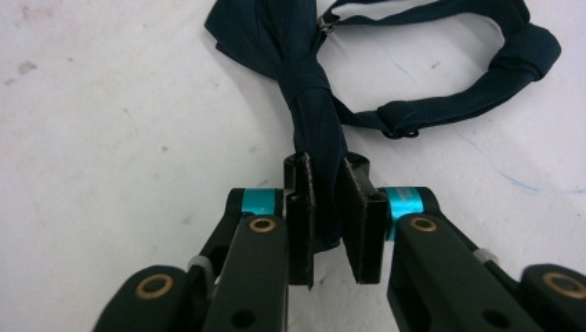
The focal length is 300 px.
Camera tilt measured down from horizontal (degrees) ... 75
